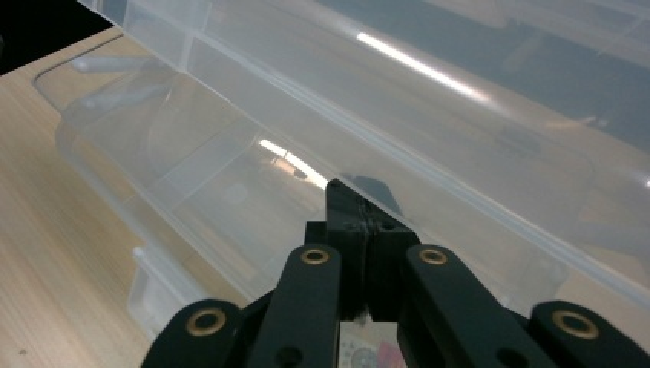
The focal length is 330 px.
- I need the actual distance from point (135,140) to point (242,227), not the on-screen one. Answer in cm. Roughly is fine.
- Roughly 17 cm.
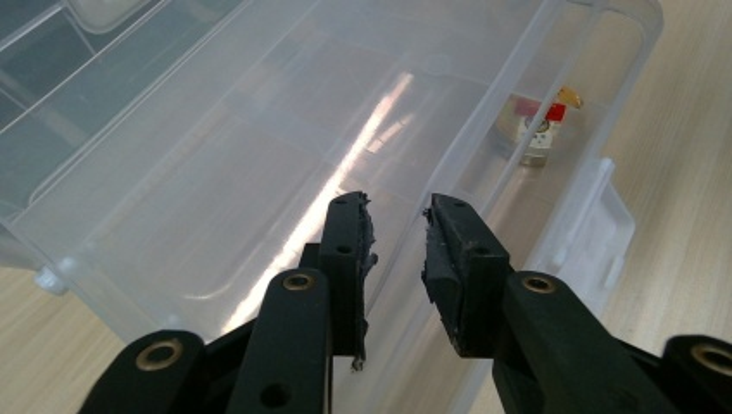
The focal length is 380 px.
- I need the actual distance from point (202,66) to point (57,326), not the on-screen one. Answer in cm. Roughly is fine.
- Roughly 24 cm.
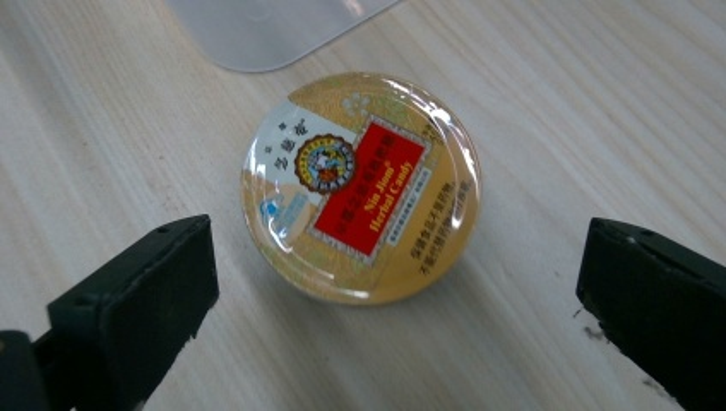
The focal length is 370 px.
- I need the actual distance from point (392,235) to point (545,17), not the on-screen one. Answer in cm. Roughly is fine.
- Roughly 11 cm.
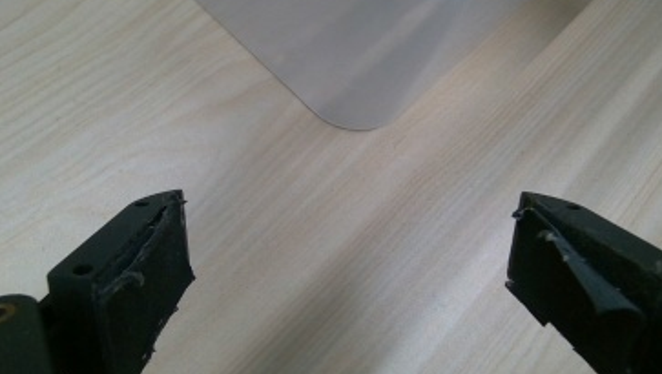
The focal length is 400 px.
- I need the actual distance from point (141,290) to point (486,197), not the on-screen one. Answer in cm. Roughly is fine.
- Roughly 16 cm.
